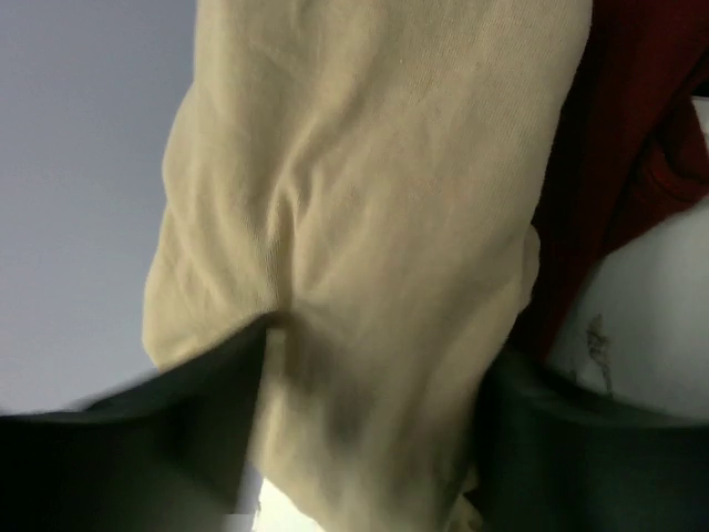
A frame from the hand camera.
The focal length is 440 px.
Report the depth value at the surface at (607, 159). Maybe 12.6 centimetres.
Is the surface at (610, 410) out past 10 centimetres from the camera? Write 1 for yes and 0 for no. 0
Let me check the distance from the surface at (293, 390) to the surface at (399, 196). Roughly 7.2 centimetres in a straight line.
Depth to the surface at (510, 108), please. Maybe 9.8 centimetres.
